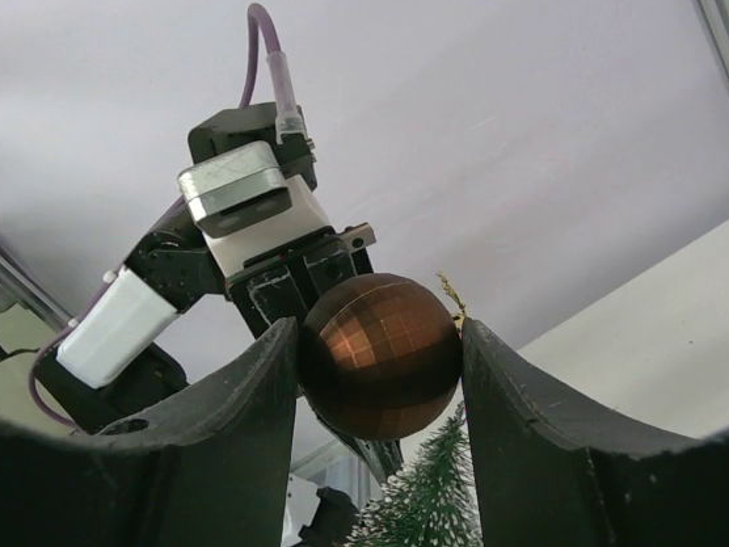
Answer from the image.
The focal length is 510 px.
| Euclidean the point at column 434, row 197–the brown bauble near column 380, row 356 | 65.5 cm |
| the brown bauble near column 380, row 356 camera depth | 13.1 cm |
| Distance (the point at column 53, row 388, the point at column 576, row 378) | 62.5 cm |
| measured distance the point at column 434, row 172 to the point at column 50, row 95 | 53.7 cm |
